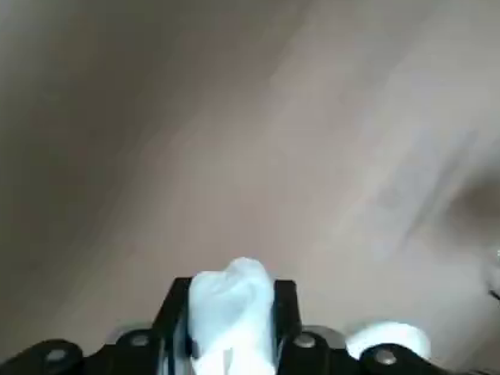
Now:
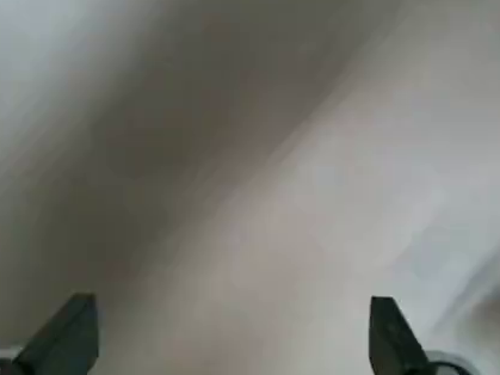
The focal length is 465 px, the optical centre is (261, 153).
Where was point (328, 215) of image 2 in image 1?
[284, 117]
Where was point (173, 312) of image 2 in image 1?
[135, 240]
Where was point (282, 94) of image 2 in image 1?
out of view
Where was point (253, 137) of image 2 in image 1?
[189, 36]
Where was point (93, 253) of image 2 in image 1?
[37, 185]
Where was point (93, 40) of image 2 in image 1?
out of view
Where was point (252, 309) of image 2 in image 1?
[219, 229]
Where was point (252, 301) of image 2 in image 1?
[217, 220]
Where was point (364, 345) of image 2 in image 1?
[341, 255]
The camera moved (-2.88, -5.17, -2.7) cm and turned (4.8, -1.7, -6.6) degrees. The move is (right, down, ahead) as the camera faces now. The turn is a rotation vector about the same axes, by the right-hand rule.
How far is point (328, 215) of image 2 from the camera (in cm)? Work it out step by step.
Match in image 1: (284, 117)
Lens distortion: small
With the camera's turn undone = (284, 117) rotated by (-4.8, 1.7, 6.6) degrees = (299, 160)
Parallax in y = 160 − 215 = -55 px
Pixels from centre = 160 − 153 = 7 px
Depth = (focal length × move down − pixels from centre × move ahead) ÷ parallax = (465 × (-5.17) − 7 × (-2.7)) ÷ (-55) = (-2404.05 − (-18.9)) ÷ (-55) = -2385.15 ÷ (-55) = 43.4 cm
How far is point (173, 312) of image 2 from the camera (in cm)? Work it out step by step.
Match in image 1: (135, 240)
Lens distortion: small
With the camera's turn undone = (135, 240) rotated by (-4.8, 1.7, 6.6) degrees = (136, 266)
Parallax in y = 266 − 312 = -46 px
Pixels from centre = 266 − 153 = 113 px
Depth = (focal length × move down − pixels from centre × move ahead) ÷ parallax = (465 × (-5.17) − 113 × (-2.7)) ÷ (-46) = (-2404.05 − (-305.1)) ÷ (-46) = -2098.95 ÷ (-46) = 45.6 cm
